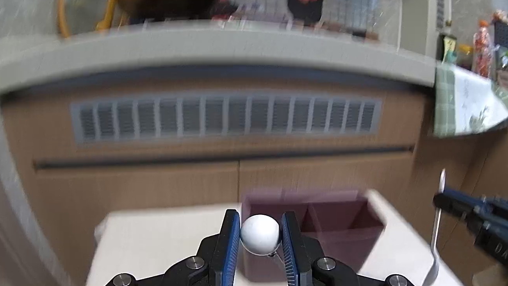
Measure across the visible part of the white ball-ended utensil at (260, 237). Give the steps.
Physical size ≈ 2.1 cm
Opposite edges: (260, 214), (260, 256)
Size in pixels = 256 - 214 = 42 px
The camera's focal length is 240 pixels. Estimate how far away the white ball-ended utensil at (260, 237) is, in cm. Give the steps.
Distance from the camera = focal length * physical size / size in pixels = 240 * 2.1 / 42 = 12.0 cm
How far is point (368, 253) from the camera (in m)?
0.293
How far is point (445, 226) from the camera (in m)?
0.762
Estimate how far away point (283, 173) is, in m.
0.465
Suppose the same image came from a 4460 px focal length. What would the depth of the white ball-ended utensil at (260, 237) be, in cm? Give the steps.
Distance from the camera = focal length * physical size / size in pixels = 4460 * 2.1 / 42 = 223.0 cm
